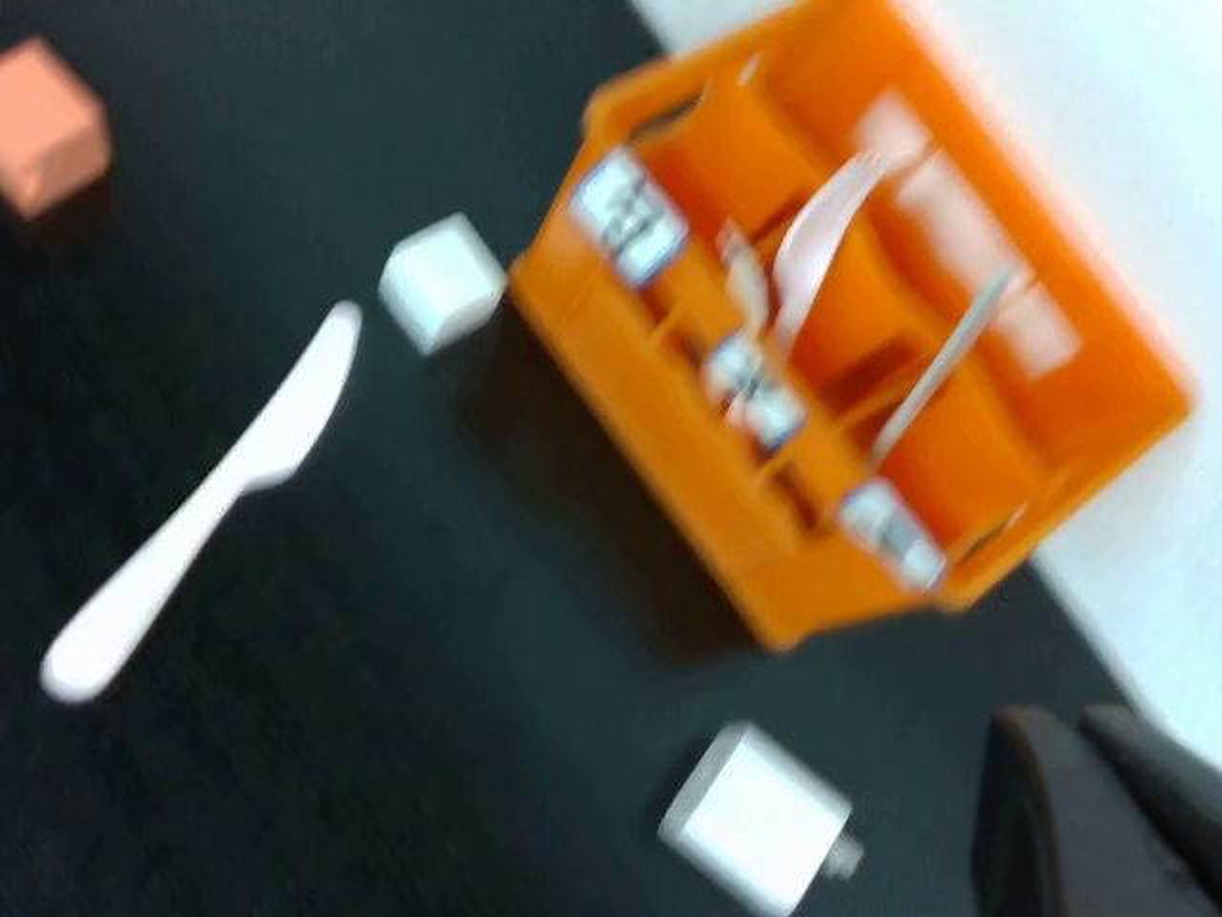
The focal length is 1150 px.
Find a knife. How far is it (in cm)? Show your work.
Pixel: (210, 507)
Edges: (53, 698), (360, 335)
Apparent size = sqrt((360 - 53)^2 + (698 - 335)^2) = 475 px
True size ≈ 17.1 cm
Distance = focal length * true size / apparent size = 1150 * 17.1 / 475 = 41.4 cm
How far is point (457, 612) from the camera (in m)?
0.442
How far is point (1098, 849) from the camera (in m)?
0.088
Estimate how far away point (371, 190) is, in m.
0.475
